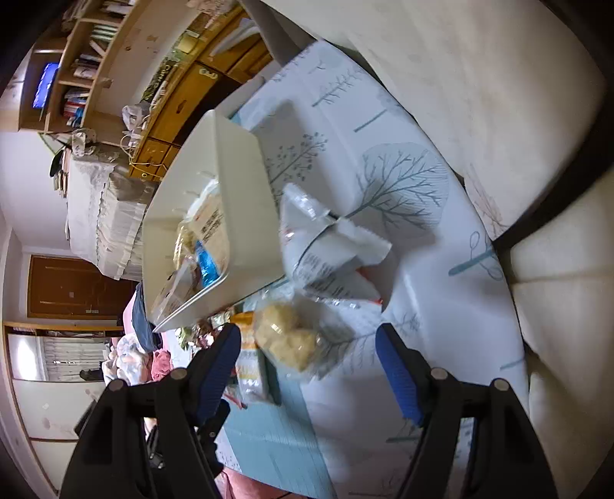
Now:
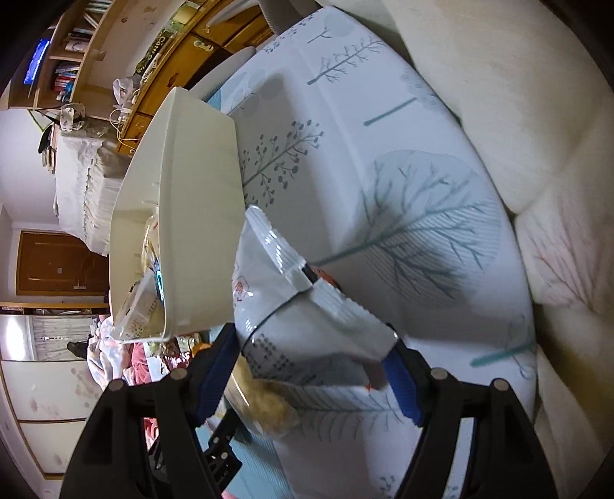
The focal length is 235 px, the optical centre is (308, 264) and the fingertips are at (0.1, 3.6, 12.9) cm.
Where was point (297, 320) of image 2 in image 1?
[330, 242]
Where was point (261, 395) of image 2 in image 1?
[294, 333]
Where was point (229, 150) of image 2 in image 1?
[256, 158]
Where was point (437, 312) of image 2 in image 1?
[415, 240]
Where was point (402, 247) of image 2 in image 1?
[386, 203]
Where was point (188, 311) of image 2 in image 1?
[243, 256]
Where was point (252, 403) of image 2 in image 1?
[287, 341]
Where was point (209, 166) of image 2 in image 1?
[245, 167]
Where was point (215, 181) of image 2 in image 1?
[251, 178]
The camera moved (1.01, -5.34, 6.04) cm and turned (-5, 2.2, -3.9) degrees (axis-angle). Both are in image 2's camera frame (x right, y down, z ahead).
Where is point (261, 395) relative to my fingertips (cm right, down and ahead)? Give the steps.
Match in image 1: (294, 333)
Lens distortion: too large to triangulate
Estimated depth: about 14.4 cm
Right of the camera: about -3.3 cm
Down from the camera: about 9.1 cm
From the fingertips = (right, down, depth) - fingertips = (-3.3, 9.1, 14.4) - (0.1, 3.6, 12.9) = (-3.4, 5.5, 1.5) cm
Would the fingertips close on that exact spot? no
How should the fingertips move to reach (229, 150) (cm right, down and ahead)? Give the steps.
Match in image 1: (256, 158)
Lens distortion: too large to triangulate
Estimated depth: about 19.8 cm
Right of the camera: about -7.6 cm
Down from the camera: about -11.0 cm
From the fingertips = (right, down, depth) - fingertips = (-7.6, -11.0, 19.8) - (0.1, 3.6, 12.9) = (-7.7, -14.6, 6.9) cm
Would the fingertips close on that exact spot? no
